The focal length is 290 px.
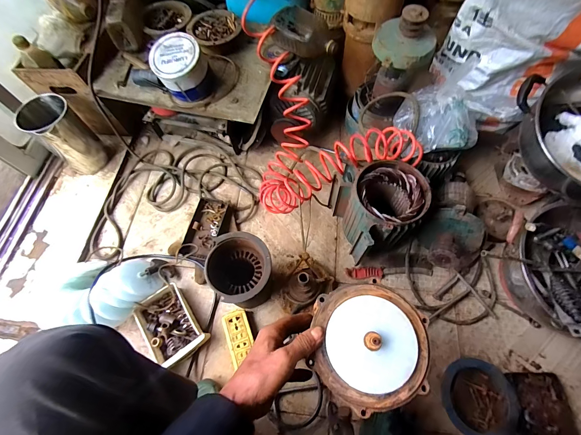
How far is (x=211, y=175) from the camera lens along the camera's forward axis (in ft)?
2.97

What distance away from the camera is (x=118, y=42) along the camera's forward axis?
0.79 m

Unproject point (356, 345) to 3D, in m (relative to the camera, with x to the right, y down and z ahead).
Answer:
(0.084, 0.161, 0.362)

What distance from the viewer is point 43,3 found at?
86.6cm

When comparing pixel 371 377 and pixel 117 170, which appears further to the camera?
pixel 117 170

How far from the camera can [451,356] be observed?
681 millimetres

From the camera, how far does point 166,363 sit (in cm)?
64.8

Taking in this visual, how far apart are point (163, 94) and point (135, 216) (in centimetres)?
36.5

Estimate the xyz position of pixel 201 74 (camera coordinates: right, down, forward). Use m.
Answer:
(-0.216, -0.348, 0.699)

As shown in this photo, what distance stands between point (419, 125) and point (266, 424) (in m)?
0.80

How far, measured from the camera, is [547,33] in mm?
632

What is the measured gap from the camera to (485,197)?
34.27 inches

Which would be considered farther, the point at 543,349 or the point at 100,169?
the point at 100,169

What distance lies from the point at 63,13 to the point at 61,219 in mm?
573

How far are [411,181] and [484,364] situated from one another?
44.8 cm

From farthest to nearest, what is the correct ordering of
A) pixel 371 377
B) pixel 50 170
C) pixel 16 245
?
pixel 50 170 > pixel 16 245 > pixel 371 377

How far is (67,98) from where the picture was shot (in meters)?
0.80

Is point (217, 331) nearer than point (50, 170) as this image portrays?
Yes

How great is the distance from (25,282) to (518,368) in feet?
4.12

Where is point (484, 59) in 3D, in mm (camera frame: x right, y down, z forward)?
(484, -395, 714)

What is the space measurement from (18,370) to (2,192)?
3.062 ft

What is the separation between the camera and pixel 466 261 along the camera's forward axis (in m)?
0.76

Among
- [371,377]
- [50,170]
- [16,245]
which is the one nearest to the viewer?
[371,377]
